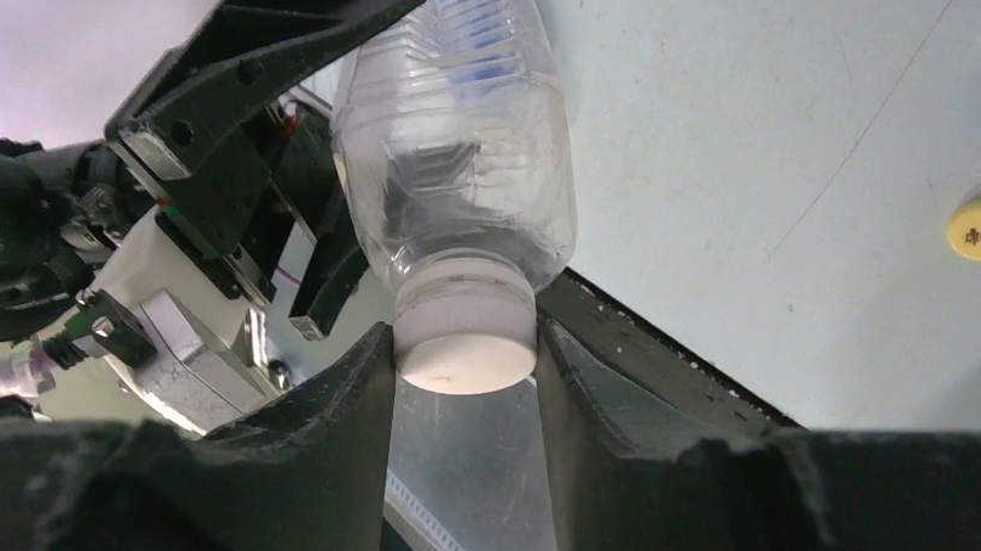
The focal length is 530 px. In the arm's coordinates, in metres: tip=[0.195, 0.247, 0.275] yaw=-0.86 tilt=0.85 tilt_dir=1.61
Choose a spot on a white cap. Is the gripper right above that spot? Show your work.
White cap: pixel (466, 338)
Where the gripper would land: (466, 327)
Offset right in the picture ~ 0.009 m
Offset up in the picture ~ 0.004 m
Picture right, in the arm's axes = (cos(yaw), sin(yaw)) = (cos(-0.86), sin(-0.86)) = (0.652, -0.758)
Picture up, in the arm's axes = (-sin(yaw), cos(yaw)) = (0.758, 0.652)
Move = offset right * picture right + offset up * picture up = 0.009 * (0.652, -0.758) + 0.004 * (0.758, 0.652) = (0.009, -0.004) m
Goal = tip + move = (0.195, 0.247) + (0.009, -0.004) = (0.204, 0.243) m
Distance to move = sqrt(0.009**2 + (-0.004)**2) = 0.010 m
Lined up (within 0.02 m)? 0.010 < 0.02, so yes
